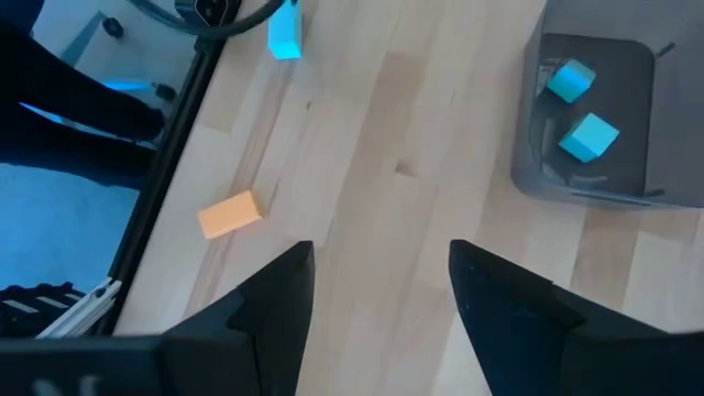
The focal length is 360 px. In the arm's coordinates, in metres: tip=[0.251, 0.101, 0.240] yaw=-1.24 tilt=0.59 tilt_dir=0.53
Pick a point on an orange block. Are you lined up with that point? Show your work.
Orange block: at (233, 213)
Where the gripper would land: (396, 268)
Error right in the image ≈ -0.167 m
Error up in the image ≈ 0.055 m
Image right, in the arm's axes = (cos(yaw), sin(yaw)) = (cos(-1.24), sin(-1.24)) = (0.325, -0.946)
Image up, in the arm's axes = (-sin(yaw), cos(yaw)) = (0.946, 0.325)
Move = error right × image right + error up × image up = -0.167 × (0.325, -0.946) + 0.055 × (0.946, 0.325) = (-0.002, 0.176) m
New position = tip + move = (0.251, 0.101) + (-0.002, 0.176) = (0.249, 0.277) m
Length of the move = √((-0.002)² + 0.176²) = 0.176 m
Lined up (within 0.02 m)? 0.176 ≥ 0.02, so no
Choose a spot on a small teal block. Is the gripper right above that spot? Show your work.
Small teal block: at (592, 135)
Where the gripper would land: (396, 268)
Error right in the image ≈ 0.183 m
Error up in the image ≈ 0.119 m
Image right, in the arm's axes = (cos(yaw), sin(yaw)) = (cos(-1.24), sin(-1.24)) = (0.325, -0.946)
Image up, in the arm's axes = (-sin(yaw), cos(yaw)) = (0.946, 0.325)
Move = error right × image right + error up × image up = 0.183 × (0.325, -0.946) + 0.119 × (0.946, 0.325) = (0.172, -0.134) m
New position = tip + move = (0.251, 0.101) + (0.172, -0.134) = (0.423, -0.033) m
Length of the move = √(0.172² + (-0.134)²) = 0.218 m
Lined up (within 0.02 m)? 0.218 ≥ 0.02, so no
